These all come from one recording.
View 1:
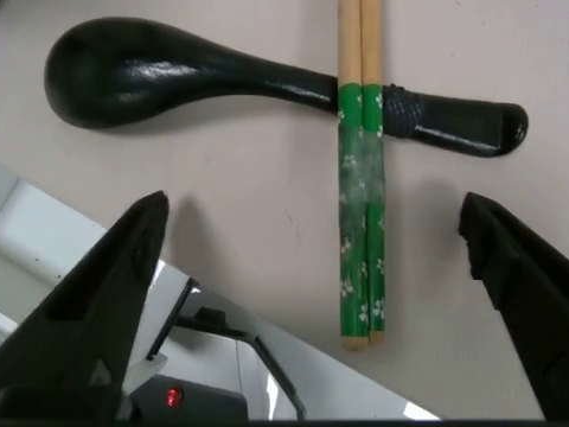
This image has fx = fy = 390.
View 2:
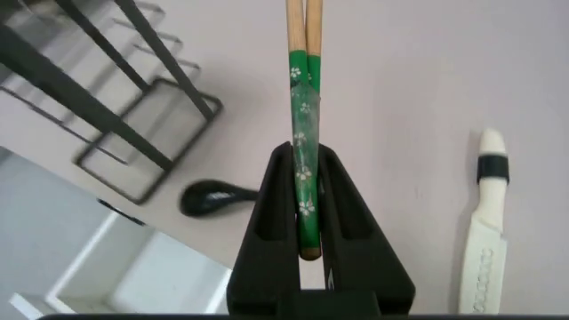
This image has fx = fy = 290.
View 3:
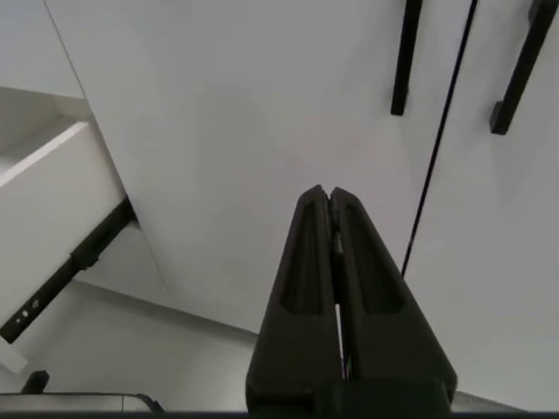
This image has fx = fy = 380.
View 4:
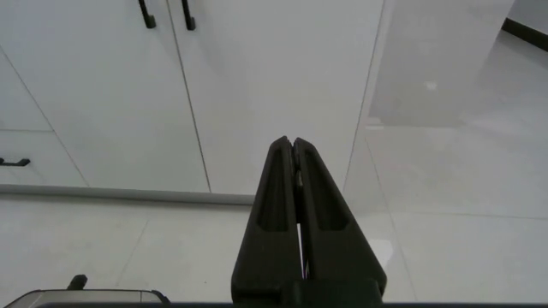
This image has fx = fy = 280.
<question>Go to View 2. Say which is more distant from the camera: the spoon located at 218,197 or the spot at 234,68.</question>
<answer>The spot at 234,68.</answer>
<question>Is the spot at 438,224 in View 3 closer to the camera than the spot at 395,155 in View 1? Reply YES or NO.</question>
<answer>NO.</answer>
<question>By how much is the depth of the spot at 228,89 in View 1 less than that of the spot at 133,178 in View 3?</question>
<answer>393 mm.</answer>
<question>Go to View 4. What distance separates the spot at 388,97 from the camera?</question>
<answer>1233 mm.</answer>
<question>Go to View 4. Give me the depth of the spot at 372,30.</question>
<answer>522 mm.</answer>
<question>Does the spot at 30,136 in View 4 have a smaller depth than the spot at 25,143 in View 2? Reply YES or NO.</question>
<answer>NO.</answer>
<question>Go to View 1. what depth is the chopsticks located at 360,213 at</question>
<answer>114 mm.</answer>
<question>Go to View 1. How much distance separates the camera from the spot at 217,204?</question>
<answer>141 mm.</answer>
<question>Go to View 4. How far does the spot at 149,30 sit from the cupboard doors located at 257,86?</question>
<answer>240 mm.</answer>
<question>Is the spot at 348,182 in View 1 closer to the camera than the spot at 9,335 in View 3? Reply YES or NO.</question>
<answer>YES.</answer>
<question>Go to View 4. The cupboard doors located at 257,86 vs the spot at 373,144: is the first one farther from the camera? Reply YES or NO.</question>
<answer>NO.</answer>
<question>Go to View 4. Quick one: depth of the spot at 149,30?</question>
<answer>548 mm.</answer>
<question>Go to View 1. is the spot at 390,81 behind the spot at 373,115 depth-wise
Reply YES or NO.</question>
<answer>YES.</answer>
